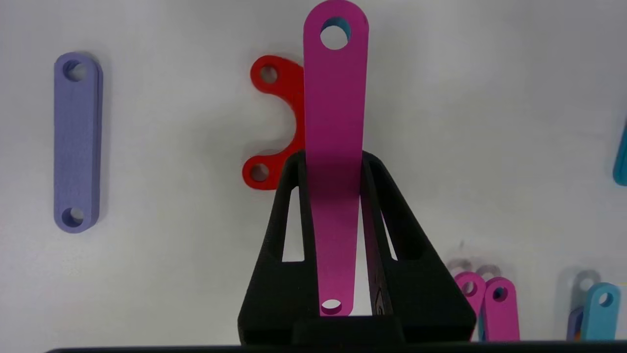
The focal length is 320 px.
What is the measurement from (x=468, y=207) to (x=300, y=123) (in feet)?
0.367

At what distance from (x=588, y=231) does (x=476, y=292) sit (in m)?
0.086

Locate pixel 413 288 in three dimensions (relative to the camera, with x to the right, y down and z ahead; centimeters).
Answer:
(2.4, 2.6, 7.2)

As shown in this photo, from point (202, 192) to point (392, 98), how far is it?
117 mm

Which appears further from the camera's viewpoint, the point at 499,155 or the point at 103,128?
the point at 499,155

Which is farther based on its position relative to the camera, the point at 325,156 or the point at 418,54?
the point at 418,54

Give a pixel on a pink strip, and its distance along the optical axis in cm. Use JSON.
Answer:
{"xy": [335, 123], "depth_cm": 11.2}

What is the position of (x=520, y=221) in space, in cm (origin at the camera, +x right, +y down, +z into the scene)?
(12.9, 2.9, 19.2)

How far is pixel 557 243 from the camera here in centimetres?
19.6

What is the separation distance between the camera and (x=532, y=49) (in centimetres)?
18.2

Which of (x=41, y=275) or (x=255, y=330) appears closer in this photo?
(x=255, y=330)

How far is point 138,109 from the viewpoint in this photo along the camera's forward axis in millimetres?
164

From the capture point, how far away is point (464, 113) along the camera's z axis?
181 millimetres

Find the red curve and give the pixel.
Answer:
[299, 111]

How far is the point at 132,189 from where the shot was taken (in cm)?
16.8

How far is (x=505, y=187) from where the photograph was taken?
7.42 inches

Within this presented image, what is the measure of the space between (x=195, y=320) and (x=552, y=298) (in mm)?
221

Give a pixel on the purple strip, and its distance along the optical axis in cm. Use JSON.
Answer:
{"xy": [76, 142], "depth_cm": 15.5}

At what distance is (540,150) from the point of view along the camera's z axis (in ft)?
0.618

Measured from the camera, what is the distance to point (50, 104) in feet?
0.524
